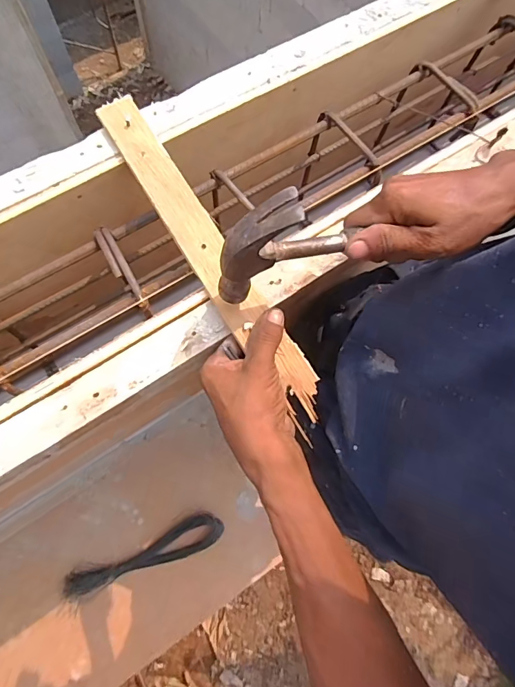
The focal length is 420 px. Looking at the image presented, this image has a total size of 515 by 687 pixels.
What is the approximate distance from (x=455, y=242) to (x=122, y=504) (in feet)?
3.92

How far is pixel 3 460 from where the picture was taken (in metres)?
0.33

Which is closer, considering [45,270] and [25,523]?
[45,270]

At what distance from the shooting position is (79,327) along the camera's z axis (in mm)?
408

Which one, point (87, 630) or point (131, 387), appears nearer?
point (131, 387)

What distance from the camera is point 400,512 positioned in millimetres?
346

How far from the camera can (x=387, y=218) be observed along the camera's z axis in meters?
0.30

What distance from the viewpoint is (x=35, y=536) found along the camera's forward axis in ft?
3.96

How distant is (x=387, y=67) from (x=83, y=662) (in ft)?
4.79

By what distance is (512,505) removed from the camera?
0.23m

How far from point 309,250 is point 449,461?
0.17 m

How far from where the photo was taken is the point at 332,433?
41.8 cm

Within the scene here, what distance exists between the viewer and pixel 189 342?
367 mm

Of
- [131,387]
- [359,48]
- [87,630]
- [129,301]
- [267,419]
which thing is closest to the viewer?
[267,419]

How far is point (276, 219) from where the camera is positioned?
0.25 m

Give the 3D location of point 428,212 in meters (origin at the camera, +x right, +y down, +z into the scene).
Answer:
(0.117, -0.092, 0.286)

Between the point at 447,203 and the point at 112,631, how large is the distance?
4.352ft

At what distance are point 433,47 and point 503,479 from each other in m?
0.57

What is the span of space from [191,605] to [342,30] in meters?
1.32

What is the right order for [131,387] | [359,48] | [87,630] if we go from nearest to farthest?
[131,387] → [359,48] → [87,630]

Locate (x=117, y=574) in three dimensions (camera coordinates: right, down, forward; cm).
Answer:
(-37.8, 60.1, 119.4)

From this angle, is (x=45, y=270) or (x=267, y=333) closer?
(x=267, y=333)

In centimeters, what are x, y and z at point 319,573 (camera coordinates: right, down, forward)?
(3.8, 14.4, 29.5)
